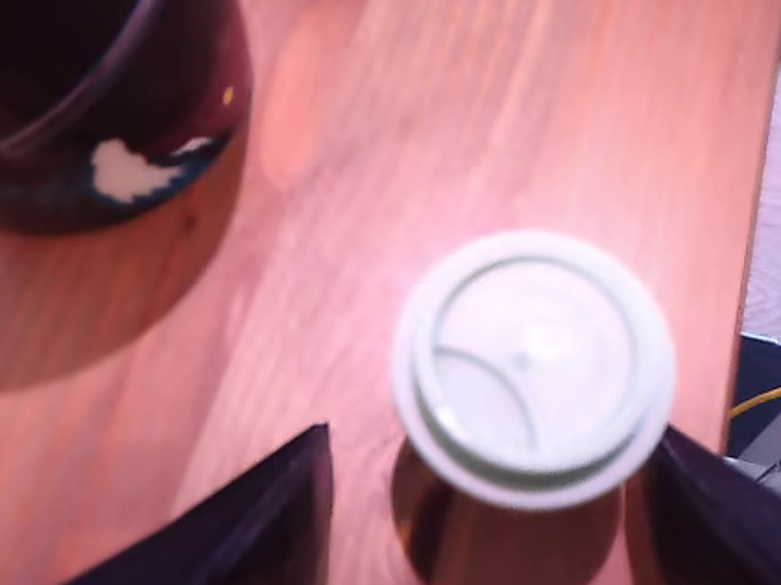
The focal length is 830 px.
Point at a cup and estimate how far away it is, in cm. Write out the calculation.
Position in the image: (536, 364)
Endpoints: (394, 370), (674, 370)
Apparent size = 674 - 394 = 280 px
True size: about 3.6 cm
Distance from the camera = focal length * true size / apparent size = 830 * 3.6 / 280 = 10.7 cm
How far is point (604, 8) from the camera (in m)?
0.18
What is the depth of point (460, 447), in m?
0.10
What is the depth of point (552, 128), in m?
0.16
